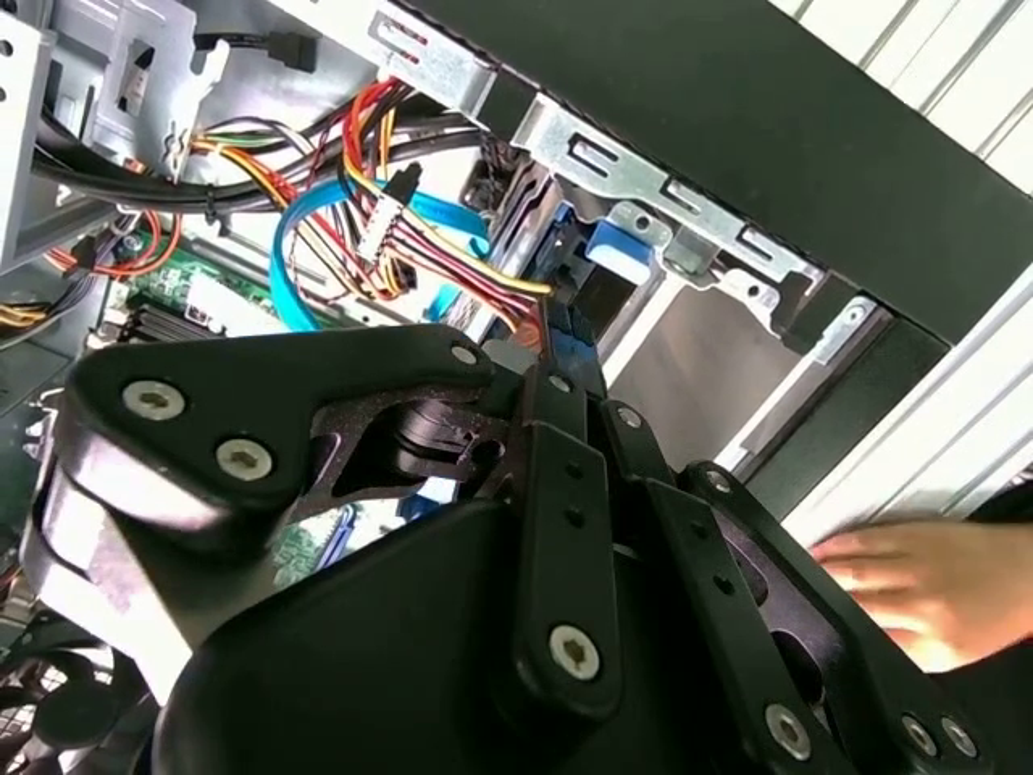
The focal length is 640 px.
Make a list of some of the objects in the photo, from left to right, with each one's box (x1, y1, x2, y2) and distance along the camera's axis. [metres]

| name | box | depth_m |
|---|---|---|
| black cable | [32, 131, 481, 215] | 0.229 |
| black cable | [34, 95, 455, 215] | 0.205 |
| black cable connector | [71, 236, 98, 271] | 0.269 |
| green circuit board | [128, 250, 273, 312] | 0.317 |
| black cable | [194, 32, 270, 52] | 0.231 |
| black cable connector | [266, 32, 318, 74] | 0.278 |
| green circuit board | [273, 509, 342, 589] | 0.404 |
| black cable | [279, 119, 483, 179] | 0.231 |
| black cable connector | [383, 163, 423, 207] | 0.151 |
| black cable connector | [399, 263, 418, 292] | 0.286 |

